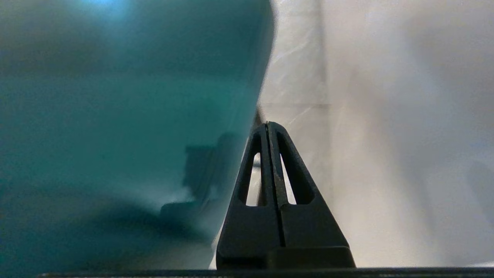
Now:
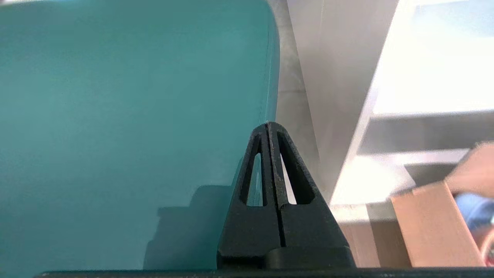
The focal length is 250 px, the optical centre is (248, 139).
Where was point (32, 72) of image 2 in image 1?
out of view
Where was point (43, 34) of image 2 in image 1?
out of view
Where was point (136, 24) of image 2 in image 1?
out of view
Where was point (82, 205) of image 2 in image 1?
out of view
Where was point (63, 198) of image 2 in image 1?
out of view
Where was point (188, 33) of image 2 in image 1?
out of view
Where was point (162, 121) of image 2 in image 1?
out of view
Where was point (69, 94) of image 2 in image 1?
out of view
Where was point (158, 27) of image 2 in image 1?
out of view
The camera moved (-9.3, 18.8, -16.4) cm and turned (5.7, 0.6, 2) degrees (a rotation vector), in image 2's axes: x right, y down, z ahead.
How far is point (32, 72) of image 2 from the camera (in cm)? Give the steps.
Same point in image 1: out of view, so can't triangulate
Estimated depth ≈ 26.0 cm
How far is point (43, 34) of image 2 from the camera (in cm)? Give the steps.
Same point in image 1: out of view, so can't triangulate
Estimated depth ≈ 28.2 cm
